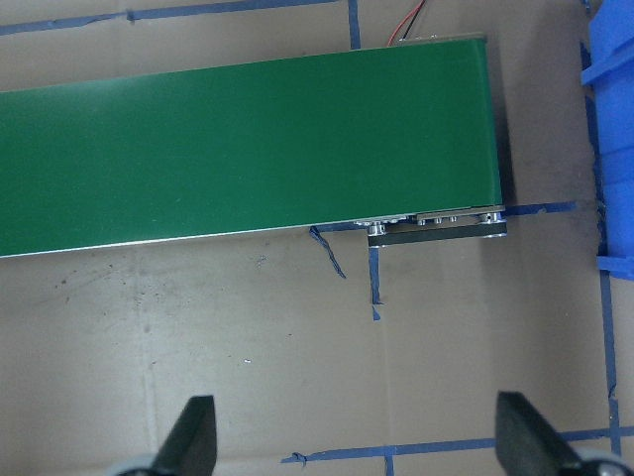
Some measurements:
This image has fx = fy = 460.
Tell me the distance between the camera and pixel (400,391). (in centimeters)
Answer:
48.5 centimetres
Not the pixel distance, the real one: how far is pixel (166,319) from pixel (549,65)? (in centimeters)
Answer:
48.2 centimetres
How far off is pixel (186,297) from pixel (315,86)? (in centimeters)
Answer:
25.2 centimetres
Is pixel (186,297) in front of pixel (315,86), as seen from the camera? Return a boolean.
Answer:
false
Tell me the distance between pixel (219,126) and pixel (523,439). (in centimeters)
Answer:
36.0 centimetres
